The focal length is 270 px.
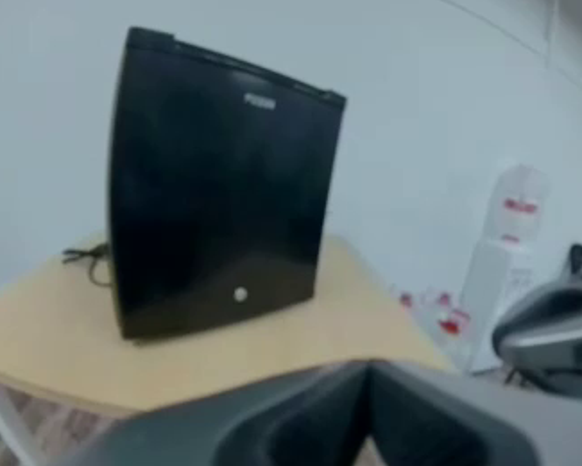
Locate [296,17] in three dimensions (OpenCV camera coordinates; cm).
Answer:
(-2.6, -96.5, 103.4)

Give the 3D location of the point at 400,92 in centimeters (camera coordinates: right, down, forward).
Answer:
(50.3, -69.6, 114.2)

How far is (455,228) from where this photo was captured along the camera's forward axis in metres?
1.354

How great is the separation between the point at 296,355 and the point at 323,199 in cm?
32.1

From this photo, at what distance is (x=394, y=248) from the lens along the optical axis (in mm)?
1354

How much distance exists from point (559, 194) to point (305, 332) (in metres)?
2.132

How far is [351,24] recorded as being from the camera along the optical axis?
1.047 metres

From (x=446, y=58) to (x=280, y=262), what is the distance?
4.514ft

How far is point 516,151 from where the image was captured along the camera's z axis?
1.246 meters

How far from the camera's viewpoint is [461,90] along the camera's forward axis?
114.3 centimetres

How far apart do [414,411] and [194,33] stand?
4.661ft

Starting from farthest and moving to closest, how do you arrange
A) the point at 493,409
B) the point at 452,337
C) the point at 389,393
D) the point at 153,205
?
the point at 452,337
the point at 153,205
the point at 389,393
the point at 493,409

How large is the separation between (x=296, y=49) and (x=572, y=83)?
199.3 cm

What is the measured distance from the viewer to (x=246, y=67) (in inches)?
15.68

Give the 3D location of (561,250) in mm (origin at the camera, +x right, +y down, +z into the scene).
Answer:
(2144, 159, 1479)

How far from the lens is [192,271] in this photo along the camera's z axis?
46.0cm

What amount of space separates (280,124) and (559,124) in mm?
2072

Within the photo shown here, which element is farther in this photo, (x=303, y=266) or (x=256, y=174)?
(x=303, y=266)

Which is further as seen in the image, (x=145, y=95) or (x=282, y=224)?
(x=282, y=224)

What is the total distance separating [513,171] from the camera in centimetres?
119.4

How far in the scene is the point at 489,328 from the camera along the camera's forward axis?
1.247 metres

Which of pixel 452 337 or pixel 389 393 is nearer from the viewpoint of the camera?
pixel 389 393

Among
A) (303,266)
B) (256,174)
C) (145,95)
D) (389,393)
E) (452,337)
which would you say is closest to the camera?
(389,393)
